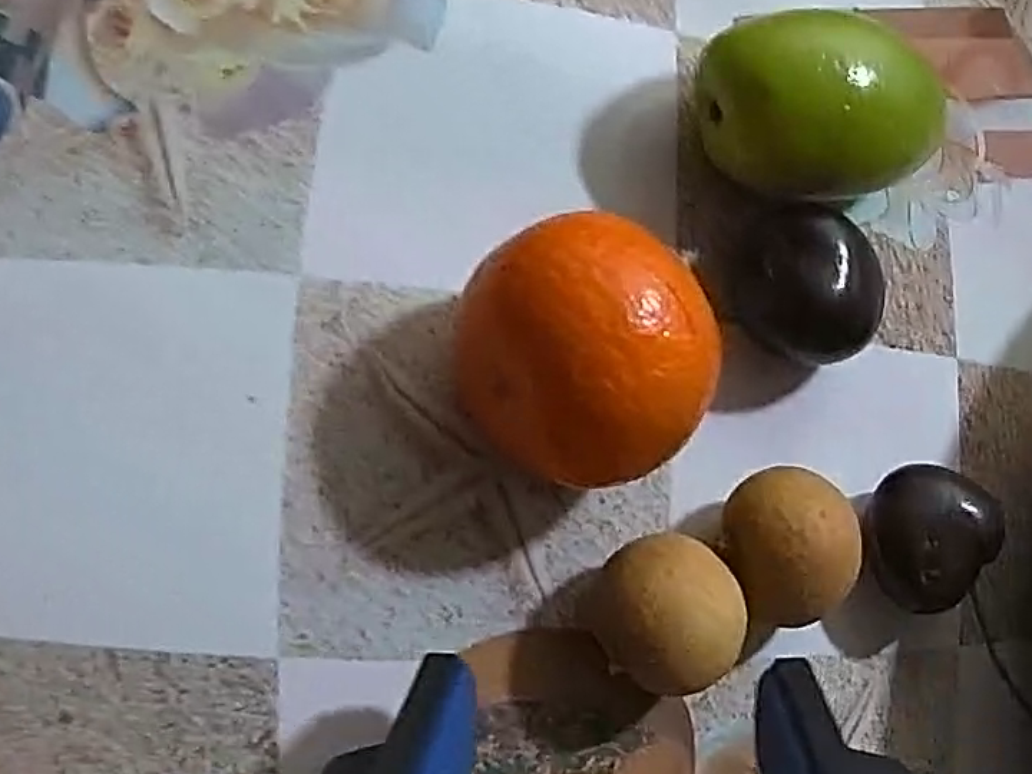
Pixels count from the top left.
- Hit the green fruit at (810, 106) from its right side, as seen in the image: would it move toward the picture's middle?
- Yes
- If the green fruit at (810, 106) were knocked directly away from the orange at (588, 333), would it slide toward the right or left edge of the picture?
- Right
- If the gripper ignored the item closer to the image's top edge, which of the small tan round fruit at (787, 526) or the green fruit at (810, 106) would it pick?
- The small tan round fruit
- Measuring each object's horizontal distance from the right edge of the image, which is closer, the orange at (588, 333) or the small tan round fruit at (787, 526)?
- The small tan round fruit
